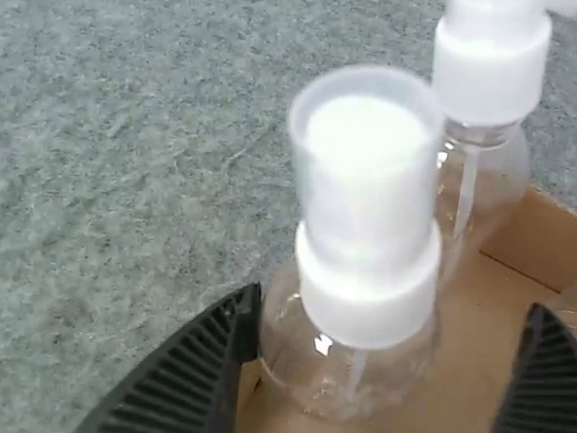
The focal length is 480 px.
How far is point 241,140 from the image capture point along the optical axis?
1.063 feet

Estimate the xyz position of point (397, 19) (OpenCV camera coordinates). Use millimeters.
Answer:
(90, -162, 391)

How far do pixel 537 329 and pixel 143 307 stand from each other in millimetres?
203

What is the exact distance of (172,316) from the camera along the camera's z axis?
0.260 metres

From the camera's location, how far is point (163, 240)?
0.285 meters

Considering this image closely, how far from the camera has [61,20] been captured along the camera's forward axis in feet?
1.240

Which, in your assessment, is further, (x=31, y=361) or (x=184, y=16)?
(x=184, y=16)

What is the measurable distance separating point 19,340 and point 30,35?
23.6 cm

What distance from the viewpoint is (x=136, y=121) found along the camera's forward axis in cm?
32.9

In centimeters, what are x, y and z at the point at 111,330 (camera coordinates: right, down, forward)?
(-9.2, 5.9, 25.6)

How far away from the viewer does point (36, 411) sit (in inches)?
9.27

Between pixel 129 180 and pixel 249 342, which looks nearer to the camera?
pixel 249 342

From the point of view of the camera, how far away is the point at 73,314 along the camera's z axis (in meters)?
0.260

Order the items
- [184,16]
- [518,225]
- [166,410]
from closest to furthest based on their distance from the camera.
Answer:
[166,410], [518,225], [184,16]

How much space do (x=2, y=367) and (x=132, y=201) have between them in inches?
4.31

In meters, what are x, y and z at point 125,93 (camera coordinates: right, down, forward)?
(-0.113, -0.086, 0.341)

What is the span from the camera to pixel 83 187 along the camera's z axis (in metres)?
0.302

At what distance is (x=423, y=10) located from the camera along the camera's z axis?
1.299ft

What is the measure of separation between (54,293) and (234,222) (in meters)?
0.103

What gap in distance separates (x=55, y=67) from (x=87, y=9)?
66 mm

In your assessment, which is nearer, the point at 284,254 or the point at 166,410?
the point at 166,410

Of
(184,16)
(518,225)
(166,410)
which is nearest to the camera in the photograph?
(166,410)

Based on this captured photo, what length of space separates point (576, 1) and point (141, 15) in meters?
0.341
